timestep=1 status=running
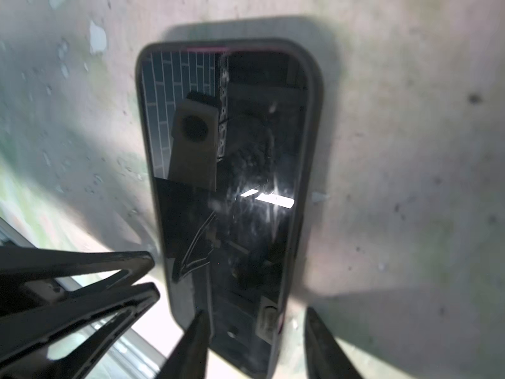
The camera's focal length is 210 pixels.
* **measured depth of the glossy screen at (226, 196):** 9 cm
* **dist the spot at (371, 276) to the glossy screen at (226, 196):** 6 cm
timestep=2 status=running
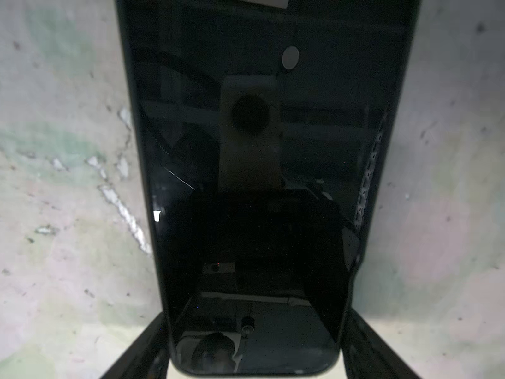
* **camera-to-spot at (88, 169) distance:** 8 cm
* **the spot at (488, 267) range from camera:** 9 cm
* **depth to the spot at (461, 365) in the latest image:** 11 cm
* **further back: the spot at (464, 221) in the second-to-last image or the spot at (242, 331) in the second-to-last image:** the spot at (242, 331) in the second-to-last image
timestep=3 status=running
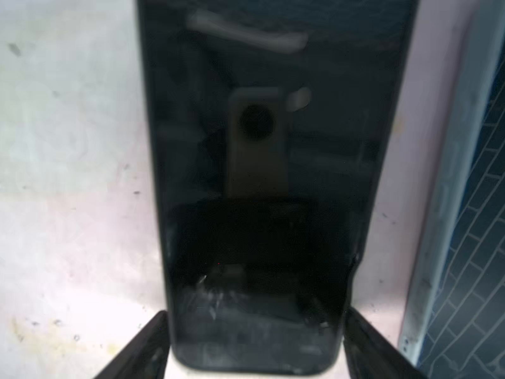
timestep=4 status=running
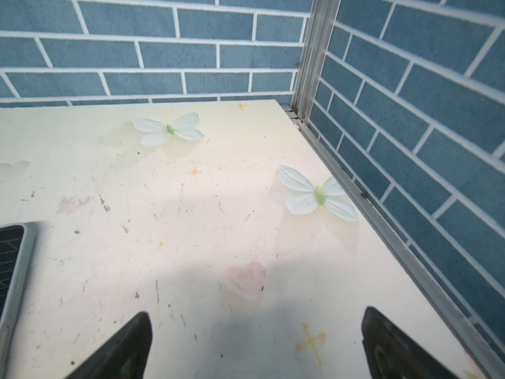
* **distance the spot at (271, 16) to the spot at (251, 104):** 13 cm
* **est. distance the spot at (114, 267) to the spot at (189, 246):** 6 cm
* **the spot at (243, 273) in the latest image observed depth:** 19 cm
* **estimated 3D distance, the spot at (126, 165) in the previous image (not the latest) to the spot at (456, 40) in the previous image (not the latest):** 12 cm
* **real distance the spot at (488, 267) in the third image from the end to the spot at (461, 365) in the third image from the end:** 6 cm
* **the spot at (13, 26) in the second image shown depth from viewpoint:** 6 cm
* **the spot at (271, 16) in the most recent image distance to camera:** 37 cm
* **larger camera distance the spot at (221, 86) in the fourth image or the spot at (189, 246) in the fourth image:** the spot at (221, 86) in the fourth image
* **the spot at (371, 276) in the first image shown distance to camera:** 8 cm
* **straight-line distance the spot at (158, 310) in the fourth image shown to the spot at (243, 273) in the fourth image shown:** 7 cm
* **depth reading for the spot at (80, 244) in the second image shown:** 8 cm
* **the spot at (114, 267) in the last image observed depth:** 18 cm
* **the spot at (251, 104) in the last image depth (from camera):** 43 cm
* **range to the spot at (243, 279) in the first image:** 10 cm
